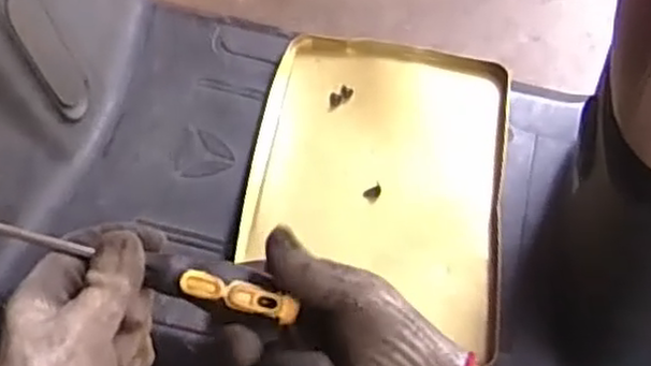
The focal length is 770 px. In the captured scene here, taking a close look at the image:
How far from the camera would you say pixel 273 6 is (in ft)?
4.47

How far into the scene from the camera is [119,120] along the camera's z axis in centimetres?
67.4

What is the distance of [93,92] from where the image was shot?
0.68 metres

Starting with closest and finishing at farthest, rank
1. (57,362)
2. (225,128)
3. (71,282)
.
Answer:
(57,362) < (71,282) < (225,128)

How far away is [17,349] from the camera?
0.39 m

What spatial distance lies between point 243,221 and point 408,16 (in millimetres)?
853

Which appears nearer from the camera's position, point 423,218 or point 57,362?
point 57,362

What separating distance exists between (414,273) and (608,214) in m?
0.18

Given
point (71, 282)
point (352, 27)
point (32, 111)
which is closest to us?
point (71, 282)

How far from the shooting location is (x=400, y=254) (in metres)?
0.62

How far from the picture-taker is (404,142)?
68.1 cm

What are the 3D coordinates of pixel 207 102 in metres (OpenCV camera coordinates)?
(-0.103, -0.072, 0.694)

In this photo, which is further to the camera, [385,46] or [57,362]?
[385,46]

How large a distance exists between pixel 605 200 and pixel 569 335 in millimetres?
134

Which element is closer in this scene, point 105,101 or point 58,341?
point 58,341

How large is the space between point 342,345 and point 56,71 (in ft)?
1.11

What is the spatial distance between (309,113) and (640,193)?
13.36 inches

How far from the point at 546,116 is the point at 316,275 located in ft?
1.33

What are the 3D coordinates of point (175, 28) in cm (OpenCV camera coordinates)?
(-14.1, -14.8, 74.9)

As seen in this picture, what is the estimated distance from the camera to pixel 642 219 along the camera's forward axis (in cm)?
43.6

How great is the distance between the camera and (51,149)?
0.62m

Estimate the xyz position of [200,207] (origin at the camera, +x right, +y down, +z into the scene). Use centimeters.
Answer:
(-10.0, 2.0, 63.2)

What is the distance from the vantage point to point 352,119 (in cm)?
69.5
